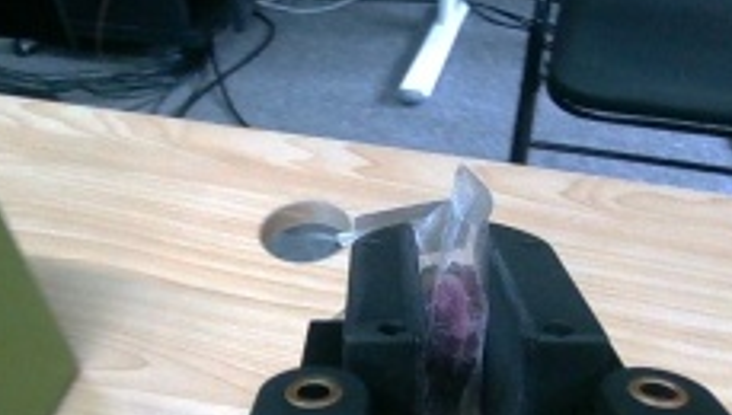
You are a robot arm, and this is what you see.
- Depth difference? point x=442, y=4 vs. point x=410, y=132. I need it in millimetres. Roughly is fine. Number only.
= 279
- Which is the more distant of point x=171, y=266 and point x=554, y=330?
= point x=171, y=266
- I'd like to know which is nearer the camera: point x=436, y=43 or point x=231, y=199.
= point x=231, y=199
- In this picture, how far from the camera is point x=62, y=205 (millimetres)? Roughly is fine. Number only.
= 403
